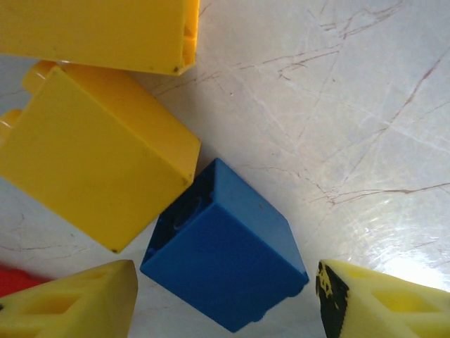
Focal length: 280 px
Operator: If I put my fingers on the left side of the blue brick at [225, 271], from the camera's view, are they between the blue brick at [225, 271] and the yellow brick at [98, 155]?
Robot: Yes
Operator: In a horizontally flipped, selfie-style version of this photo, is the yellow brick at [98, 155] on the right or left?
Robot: Right
